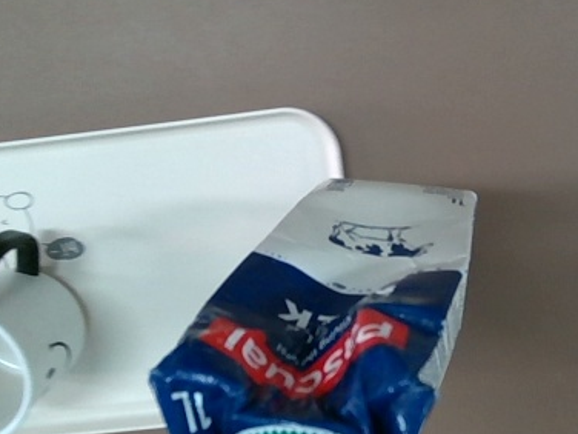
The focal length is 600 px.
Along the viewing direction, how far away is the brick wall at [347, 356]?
not in the image
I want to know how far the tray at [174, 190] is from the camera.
421 millimetres
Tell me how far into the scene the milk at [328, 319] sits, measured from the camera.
128 millimetres
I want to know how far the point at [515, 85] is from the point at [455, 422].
250 millimetres
